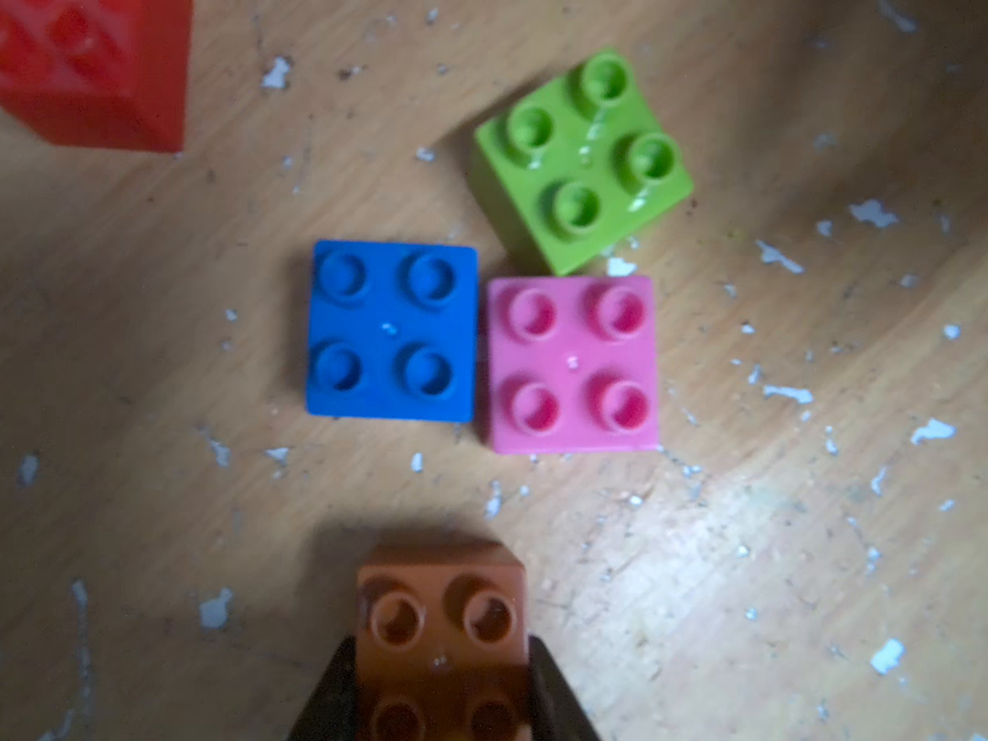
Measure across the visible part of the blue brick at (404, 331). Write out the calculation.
Real span ≈ 3.0 cm
Opposite edges: (309, 327), (476, 335)
Span in the image = √((476 − 309)² + (335 − 327)²) = 167 px
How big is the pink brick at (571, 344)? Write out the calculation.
Real span ≈ 3.0 cm
Opposite edges: (570, 277), (575, 451)
Span in the image = √((575 − 570)² + (451 − 277)²) = 174 px
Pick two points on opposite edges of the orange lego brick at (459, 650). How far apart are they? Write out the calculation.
Real span ≈ 3.1 cm
Opposite edges: (356, 652), (527, 649)
Span in the image = √((527 − 356)² + (652 − 649)²) = 171 px
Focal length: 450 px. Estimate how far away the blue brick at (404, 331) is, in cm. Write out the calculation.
Depth = focal length × real span / span in the image = 450 × 3.0 / 167 = 8.1 cm
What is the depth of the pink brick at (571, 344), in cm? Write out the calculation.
Depth = focal length × real span / span in the image = 450 × 3.0 / 174 = 7.8 cm
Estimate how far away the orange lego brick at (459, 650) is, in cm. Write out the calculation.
Depth = focal length × real span / span in the image = 450 × 3.1 / 171 = 8.2 cm
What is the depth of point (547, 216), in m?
0.083
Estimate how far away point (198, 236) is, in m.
0.102
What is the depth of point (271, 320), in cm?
10.2
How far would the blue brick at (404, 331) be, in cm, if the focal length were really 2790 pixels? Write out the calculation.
Depth = focal length × real span / span in the image = 2790 × 3.0 / 167 = 50.1 cm
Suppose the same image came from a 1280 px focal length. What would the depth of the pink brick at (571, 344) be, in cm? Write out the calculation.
Depth = focal length × real span / span in the image = 1280 × 3.0 / 174 = 22.1 cm
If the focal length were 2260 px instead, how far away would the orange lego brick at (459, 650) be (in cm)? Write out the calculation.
Depth = focal length × real span / span in the image = 2260 × 3.1 / 171 = 41.0 cm
